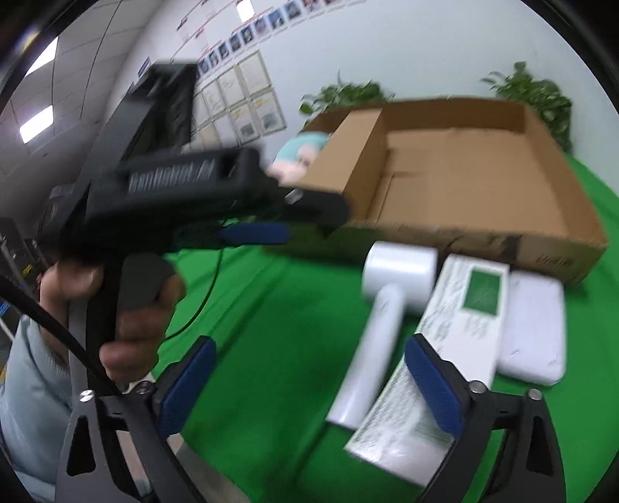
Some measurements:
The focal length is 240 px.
(1) Under 6 cm from the camera, the carton located at <460, 310>?
Solution: No.
(2) Under 30 cm from the camera, the spot at pixel <369, 359>?
Solution: Yes.
(3) Under 6.7 cm from the camera, the dryer handle located at <371, 348>?
Solution: No.
(4) Under 20 cm from the camera, the spot at pixel <255, 276>?
Solution: No.
